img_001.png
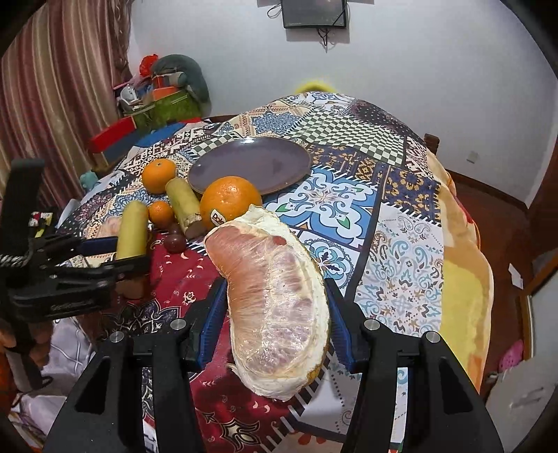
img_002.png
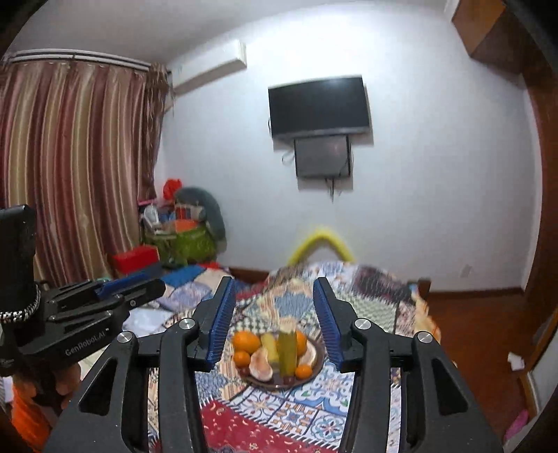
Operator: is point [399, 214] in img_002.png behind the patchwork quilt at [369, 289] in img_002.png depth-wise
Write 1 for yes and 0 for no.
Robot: 1
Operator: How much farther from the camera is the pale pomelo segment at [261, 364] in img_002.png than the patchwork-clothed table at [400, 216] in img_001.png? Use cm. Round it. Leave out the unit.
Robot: 13
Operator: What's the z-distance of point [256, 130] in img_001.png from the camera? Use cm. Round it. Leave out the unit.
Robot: 47
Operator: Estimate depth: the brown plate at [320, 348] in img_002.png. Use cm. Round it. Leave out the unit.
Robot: 43
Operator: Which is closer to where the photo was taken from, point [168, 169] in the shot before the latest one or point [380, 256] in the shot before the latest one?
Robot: point [380, 256] in the shot before the latest one
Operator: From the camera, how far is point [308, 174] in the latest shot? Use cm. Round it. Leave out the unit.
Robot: 147
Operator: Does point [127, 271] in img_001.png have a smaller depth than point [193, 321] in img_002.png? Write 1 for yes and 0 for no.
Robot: 0
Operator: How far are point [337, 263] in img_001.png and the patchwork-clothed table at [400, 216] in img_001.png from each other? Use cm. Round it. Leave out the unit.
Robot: 13
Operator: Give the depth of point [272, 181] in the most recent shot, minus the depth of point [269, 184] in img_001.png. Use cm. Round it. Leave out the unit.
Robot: 138
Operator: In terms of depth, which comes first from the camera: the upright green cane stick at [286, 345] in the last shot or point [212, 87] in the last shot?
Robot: upright green cane stick at [286, 345] in the last shot
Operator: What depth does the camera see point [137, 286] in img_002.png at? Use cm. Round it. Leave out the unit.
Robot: 15
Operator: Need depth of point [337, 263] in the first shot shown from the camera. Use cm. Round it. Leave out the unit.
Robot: 19
